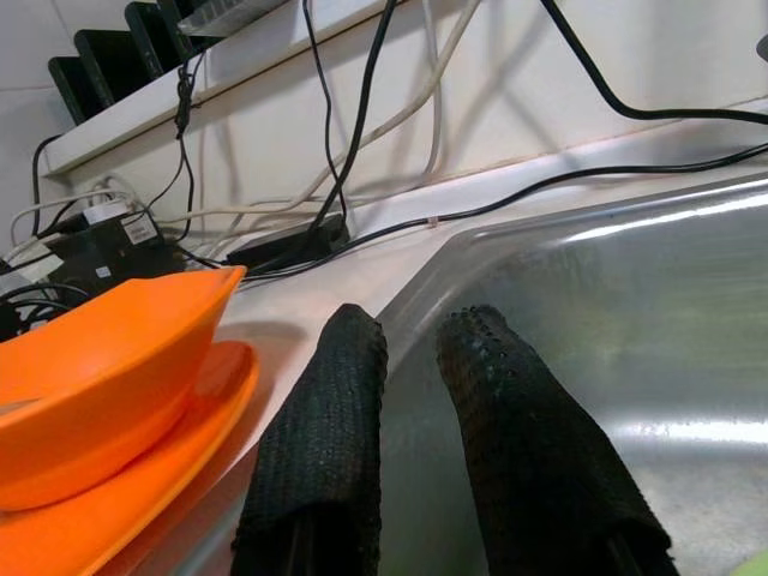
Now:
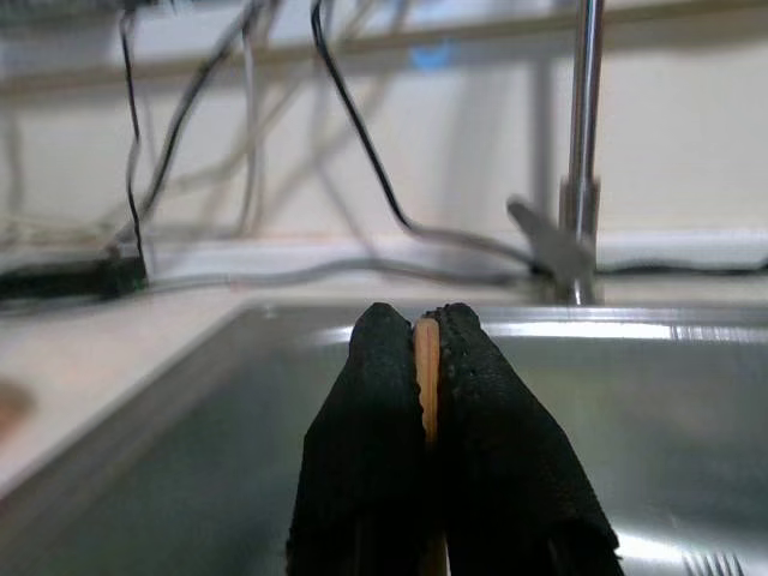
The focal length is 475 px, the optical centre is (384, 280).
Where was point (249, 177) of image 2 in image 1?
[436, 114]
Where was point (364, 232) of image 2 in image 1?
[559, 147]
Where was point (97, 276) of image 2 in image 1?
[312, 240]
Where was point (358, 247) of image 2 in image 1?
[556, 164]
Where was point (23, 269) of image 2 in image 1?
[253, 246]
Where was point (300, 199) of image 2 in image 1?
[486, 128]
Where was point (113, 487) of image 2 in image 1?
[391, 382]
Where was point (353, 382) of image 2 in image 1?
on the gripper
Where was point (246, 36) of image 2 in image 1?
out of view
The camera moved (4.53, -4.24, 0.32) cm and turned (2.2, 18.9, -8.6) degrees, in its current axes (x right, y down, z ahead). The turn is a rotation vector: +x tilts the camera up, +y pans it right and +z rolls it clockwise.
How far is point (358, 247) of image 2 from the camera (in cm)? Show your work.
In image 1: (556, 164)
Lens distortion: small
Corrected for the turn = (556, 164) rotated by (-2.2, -18.9, 8.6) degrees = (405, 204)
Shift in x = 405 - 358 = 47 px
Pixels from centre = 405 - 384 = 21 px
Depth = (focal length · move right - pixels from centre · move ahead) / shift = (475 · 4.53 - 21 · 0.32) / 47 = (2151.75 - 6.72) / 47 = 2145.03 / 47 = 45.6 cm
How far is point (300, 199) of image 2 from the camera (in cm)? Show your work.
In image 1: (486, 128)
Lens distortion: small
Corrected for the turn = (486, 128) rotated by (-2.2, -18.9, 8.6) degrees = (347, 156)
Shift in x = 347 - 300 = 47 px
Pixels from centre = 347 - 384 = -37 px
Depth = (focal length · move right - pixels from centre · move ahead) / shift = (475 · 4.53 - (-37) · 0.32) / 47 = (2151.75 - (-11.84)) / 47 = 2163.59 / 47 = 46.0 cm
